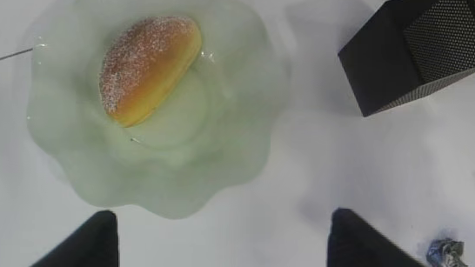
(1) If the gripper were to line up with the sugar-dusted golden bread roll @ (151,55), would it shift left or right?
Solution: Left
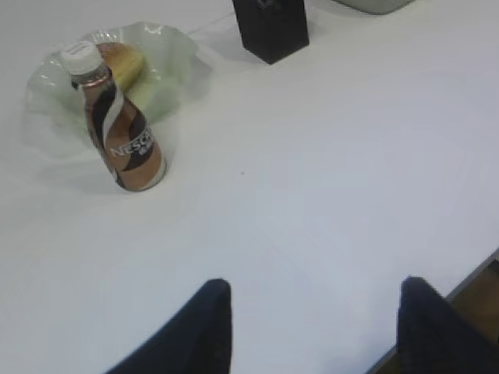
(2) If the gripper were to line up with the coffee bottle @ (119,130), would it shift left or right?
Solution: Left
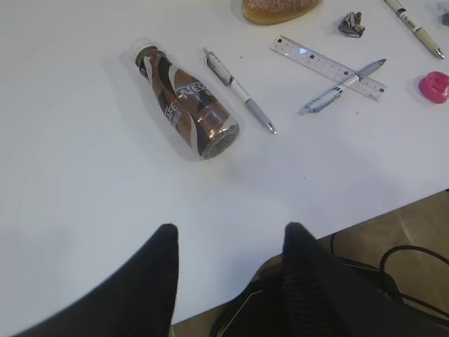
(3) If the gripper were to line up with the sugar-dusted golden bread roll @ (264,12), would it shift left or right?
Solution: Right
